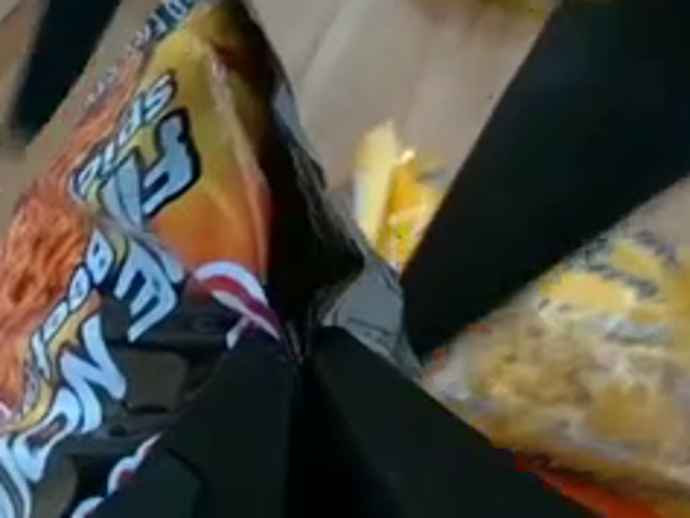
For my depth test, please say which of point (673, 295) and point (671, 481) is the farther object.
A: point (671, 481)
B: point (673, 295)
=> B
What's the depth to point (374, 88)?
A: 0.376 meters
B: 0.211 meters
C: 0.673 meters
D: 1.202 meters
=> A
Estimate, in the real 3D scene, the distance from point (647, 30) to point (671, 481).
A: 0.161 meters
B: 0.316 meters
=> A
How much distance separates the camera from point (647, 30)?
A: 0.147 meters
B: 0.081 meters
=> A
